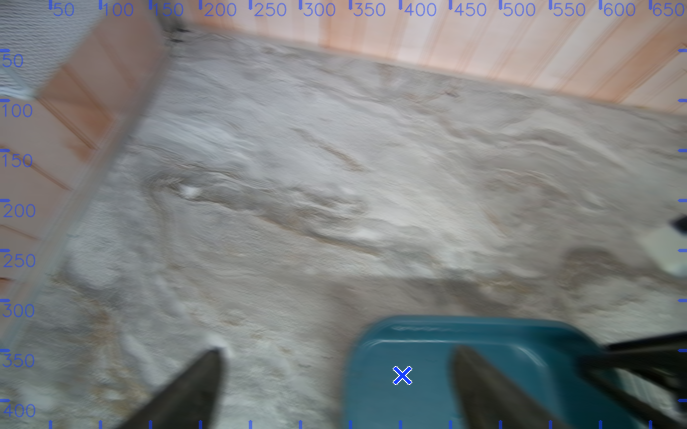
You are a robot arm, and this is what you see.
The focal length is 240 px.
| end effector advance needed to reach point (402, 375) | 3.3 in |
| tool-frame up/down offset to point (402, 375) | down 5.8 in |
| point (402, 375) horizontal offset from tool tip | right 2.5 in |
